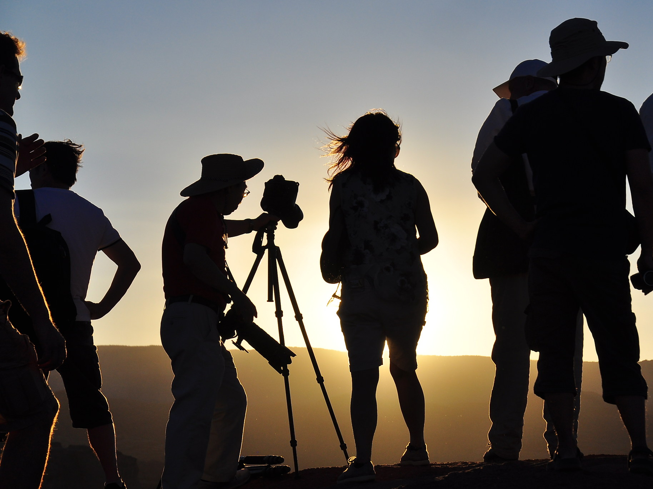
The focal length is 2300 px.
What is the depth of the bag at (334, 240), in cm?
1010.0
